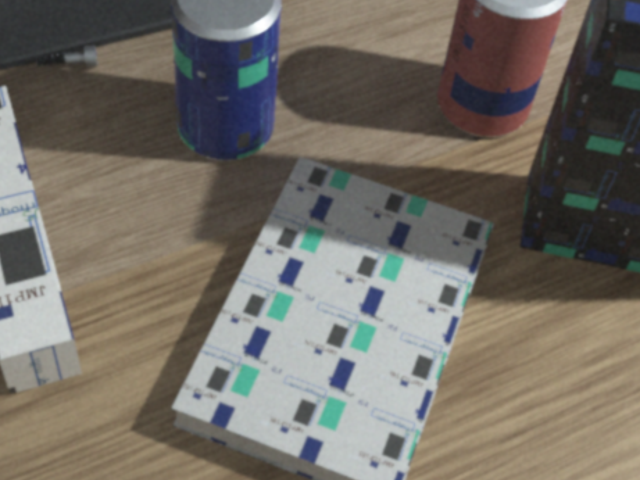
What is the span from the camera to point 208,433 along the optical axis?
62.5cm

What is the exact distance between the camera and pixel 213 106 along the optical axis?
2.267ft

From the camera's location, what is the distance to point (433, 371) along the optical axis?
63.5 centimetres

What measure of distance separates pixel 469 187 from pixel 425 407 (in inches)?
7.03

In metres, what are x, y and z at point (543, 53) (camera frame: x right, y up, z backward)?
(0.143, 0.120, -0.705)

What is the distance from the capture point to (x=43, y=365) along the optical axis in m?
0.62

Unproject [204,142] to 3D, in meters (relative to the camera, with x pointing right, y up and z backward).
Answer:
(-0.075, 0.064, -0.723)

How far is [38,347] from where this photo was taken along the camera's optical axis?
0.60 meters

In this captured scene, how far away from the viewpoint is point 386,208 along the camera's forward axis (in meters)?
0.70

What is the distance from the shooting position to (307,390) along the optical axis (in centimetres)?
62.3

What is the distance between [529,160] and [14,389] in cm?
36.7

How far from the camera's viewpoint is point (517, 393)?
0.66 metres
